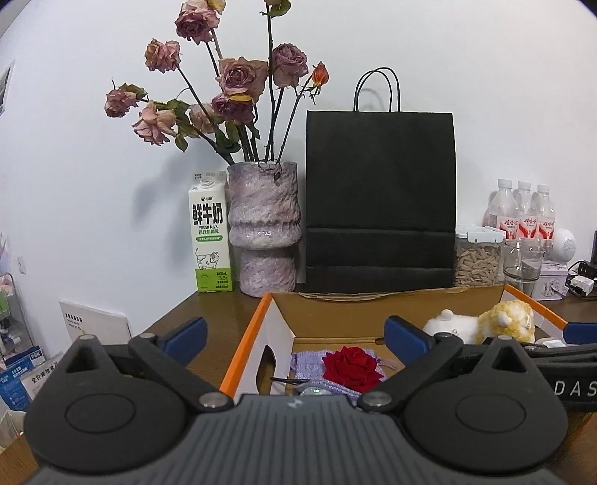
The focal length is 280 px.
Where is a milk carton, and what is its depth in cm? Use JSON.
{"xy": [208, 191], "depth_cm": 50.3}
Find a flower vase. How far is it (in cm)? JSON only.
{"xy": [264, 218], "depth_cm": 46.0}
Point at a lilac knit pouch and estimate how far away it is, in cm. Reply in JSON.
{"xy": [308, 364], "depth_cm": 28.3}
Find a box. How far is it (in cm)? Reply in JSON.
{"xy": [287, 324], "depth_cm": 34.2}
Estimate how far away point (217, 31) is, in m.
0.510
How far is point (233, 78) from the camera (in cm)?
33.4
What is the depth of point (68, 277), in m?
0.777
